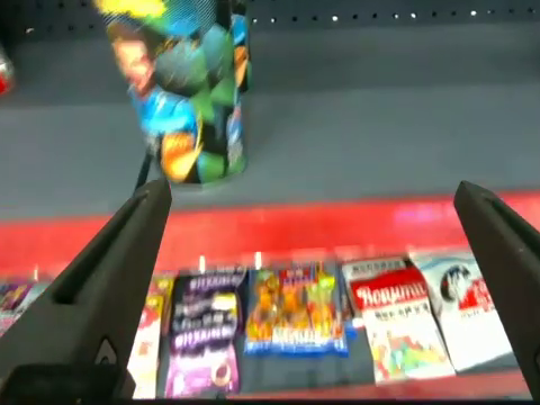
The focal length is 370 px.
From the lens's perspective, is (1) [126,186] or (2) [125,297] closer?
(2) [125,297]

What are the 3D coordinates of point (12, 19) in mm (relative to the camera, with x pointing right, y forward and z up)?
(-304, 449, 217)

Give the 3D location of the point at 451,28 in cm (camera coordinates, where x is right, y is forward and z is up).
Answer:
(22.9, 45.4, 22.0)

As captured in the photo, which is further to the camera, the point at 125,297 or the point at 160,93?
the point at 160,93

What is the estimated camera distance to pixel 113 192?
26.8 cm

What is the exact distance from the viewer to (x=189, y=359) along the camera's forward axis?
58.9cm

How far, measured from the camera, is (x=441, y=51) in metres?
0.41

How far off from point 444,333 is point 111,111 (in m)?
0.58

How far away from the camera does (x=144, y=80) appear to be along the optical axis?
20.6 centimetres

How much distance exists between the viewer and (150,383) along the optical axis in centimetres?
57.1

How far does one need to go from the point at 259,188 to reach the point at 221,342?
0.42 meters

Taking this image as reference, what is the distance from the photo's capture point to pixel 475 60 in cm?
39.3

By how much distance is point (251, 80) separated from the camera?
1.236 ft

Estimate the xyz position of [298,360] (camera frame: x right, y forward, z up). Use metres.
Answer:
(0.046, 0.588, -0.255)

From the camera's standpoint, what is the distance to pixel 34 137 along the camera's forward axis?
0.32 metres

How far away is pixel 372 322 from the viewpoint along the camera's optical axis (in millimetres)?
602

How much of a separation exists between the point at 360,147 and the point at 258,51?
20.6 cm

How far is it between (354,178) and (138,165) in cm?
16.4

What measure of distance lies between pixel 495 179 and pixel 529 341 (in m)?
0.21

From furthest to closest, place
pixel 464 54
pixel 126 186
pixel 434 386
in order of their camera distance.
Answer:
pixel 434 386
pixel 464 54
pixel 126 186

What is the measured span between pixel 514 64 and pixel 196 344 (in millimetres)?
581

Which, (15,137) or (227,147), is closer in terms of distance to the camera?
(227,147)

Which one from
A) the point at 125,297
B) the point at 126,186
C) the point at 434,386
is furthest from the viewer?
the point at 434,386
